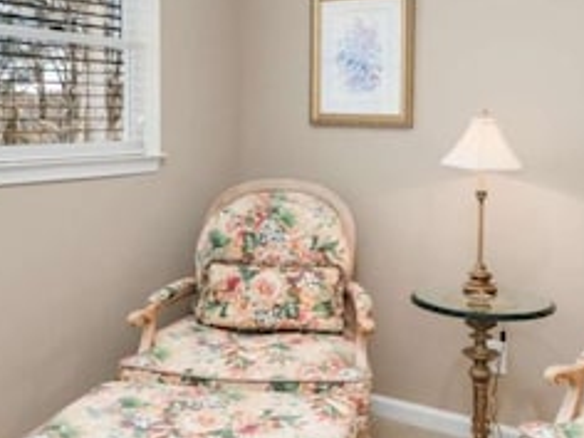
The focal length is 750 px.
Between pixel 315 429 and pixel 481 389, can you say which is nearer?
pixel 315 429

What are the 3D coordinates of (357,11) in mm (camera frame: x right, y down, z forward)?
(288, -915, 3225)

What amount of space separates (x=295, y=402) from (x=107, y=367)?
108 centimetres

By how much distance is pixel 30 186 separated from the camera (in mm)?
2709

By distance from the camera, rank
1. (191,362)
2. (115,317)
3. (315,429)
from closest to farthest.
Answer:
1. (315,429)
2. (191,362)
3. (115,317)

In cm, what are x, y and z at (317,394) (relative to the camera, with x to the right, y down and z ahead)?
(8, 54, 244)

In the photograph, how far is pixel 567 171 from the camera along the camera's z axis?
2.81m

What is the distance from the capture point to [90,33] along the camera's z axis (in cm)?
295

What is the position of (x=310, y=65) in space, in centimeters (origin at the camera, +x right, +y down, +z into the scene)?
(9, -71, 338)

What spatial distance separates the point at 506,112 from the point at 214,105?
134cm

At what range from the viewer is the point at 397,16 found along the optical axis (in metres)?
3.12

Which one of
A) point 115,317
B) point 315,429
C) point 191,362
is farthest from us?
point 115,317

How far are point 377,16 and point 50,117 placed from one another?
4.63ft

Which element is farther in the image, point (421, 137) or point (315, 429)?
point (421, 137)

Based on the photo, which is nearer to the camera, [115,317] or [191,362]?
[191,362]

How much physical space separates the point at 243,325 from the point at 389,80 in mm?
1193

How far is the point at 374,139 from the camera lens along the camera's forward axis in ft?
10.7

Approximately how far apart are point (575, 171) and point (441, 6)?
850mm

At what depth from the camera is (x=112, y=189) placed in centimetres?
303

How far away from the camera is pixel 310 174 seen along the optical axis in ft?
11.3

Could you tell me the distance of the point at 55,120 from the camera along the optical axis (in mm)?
2868

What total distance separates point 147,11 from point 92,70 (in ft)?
1.16

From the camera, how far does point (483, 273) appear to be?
2742mm
